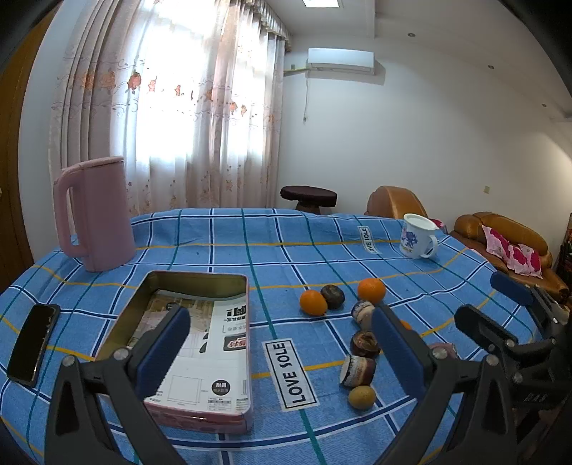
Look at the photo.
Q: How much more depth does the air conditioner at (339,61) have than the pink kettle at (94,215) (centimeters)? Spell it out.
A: one hundred fifty-one centimetres
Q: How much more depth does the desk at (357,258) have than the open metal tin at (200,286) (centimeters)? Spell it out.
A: eighteen centimetres
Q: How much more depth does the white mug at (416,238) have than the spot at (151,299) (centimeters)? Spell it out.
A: twenty centimetres
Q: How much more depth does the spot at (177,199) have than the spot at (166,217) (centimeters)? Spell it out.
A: seventy-eight centimetres
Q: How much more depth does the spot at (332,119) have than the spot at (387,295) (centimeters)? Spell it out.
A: one hundred ninety-one centimetres
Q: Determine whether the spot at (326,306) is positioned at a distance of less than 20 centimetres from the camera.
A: no
